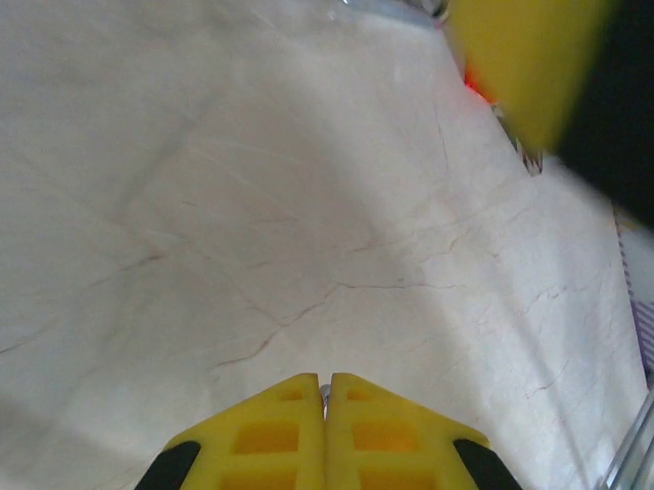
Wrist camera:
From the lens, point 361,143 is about twenty centimetres away.
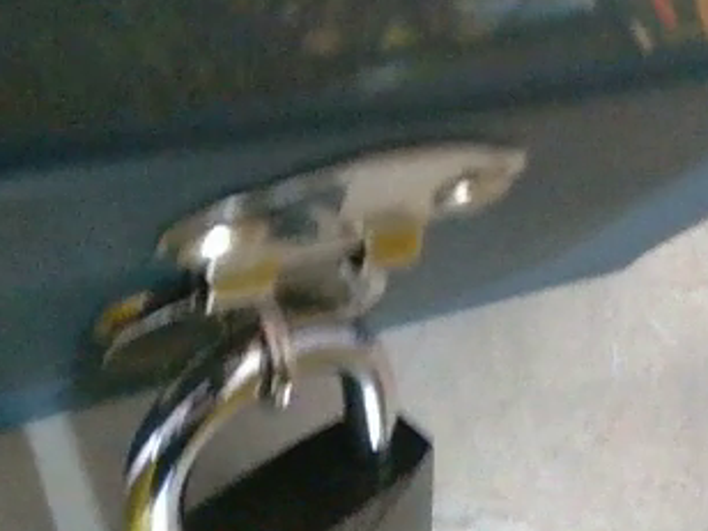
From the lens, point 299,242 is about six centimetres away.
